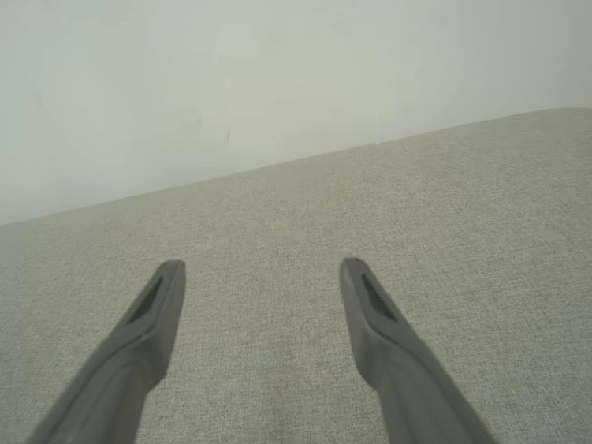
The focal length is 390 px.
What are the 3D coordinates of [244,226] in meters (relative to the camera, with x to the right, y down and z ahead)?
(-0.047, 0.004, 0.347)

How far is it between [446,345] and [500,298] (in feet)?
0.161

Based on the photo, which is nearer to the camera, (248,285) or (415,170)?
(248,285)

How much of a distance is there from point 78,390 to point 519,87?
677 millimetres

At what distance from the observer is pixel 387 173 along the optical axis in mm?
386

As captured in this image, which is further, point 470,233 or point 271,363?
point 470,233

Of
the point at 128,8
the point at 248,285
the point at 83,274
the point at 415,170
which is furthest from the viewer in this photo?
the point at 128,8

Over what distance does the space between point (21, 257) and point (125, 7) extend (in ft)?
1.211

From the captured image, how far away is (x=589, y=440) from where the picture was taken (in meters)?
0.161

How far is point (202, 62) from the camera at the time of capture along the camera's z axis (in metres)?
0.575

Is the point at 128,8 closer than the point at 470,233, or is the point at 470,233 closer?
the point at 470,233

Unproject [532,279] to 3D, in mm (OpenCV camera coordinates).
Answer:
(145, 35, 238)

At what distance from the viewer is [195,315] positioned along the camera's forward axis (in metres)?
0.261

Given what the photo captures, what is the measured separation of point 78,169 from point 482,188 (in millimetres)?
629

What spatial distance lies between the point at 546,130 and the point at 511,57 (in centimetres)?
21.2

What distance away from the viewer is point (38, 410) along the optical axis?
0.222 m

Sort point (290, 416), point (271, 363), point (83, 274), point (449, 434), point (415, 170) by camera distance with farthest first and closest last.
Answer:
point (415, 170) → point (83, 274) → point (271, 363) → point (290, 416) → point (449, 434)

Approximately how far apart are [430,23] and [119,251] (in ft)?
1.630

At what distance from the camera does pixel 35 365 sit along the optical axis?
251mm

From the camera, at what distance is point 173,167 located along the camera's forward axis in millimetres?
654

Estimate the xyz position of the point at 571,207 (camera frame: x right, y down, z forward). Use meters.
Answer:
(0.201, -0.010, 0.287)

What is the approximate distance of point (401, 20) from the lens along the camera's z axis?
548mm

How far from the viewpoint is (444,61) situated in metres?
0.573
